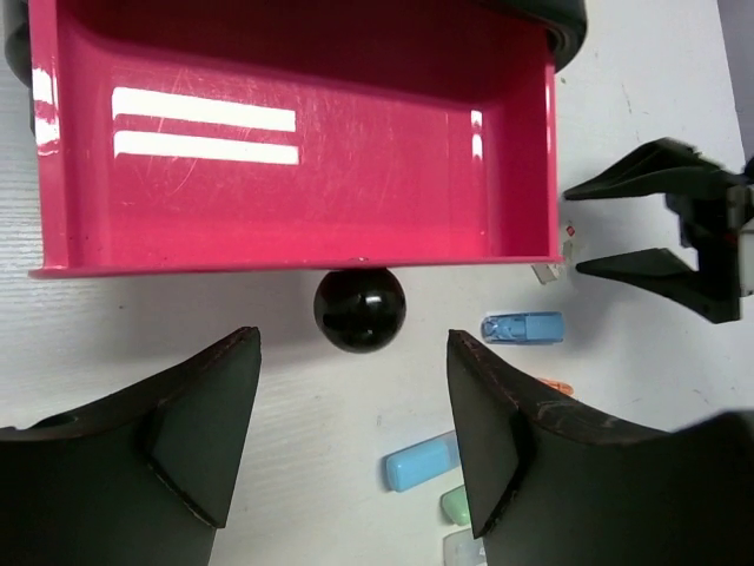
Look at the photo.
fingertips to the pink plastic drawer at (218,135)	8.2 cm.
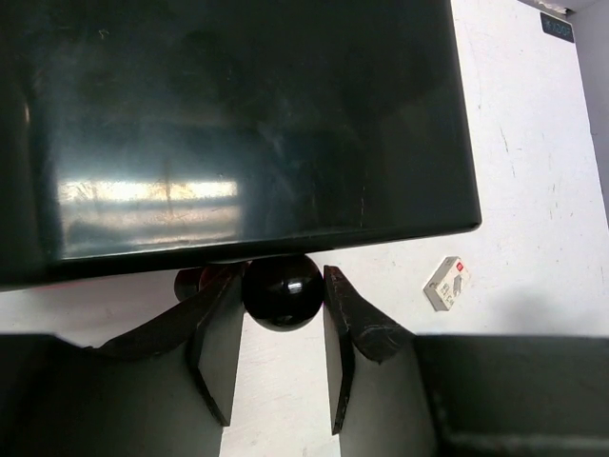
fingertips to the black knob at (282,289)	1.8 cm.
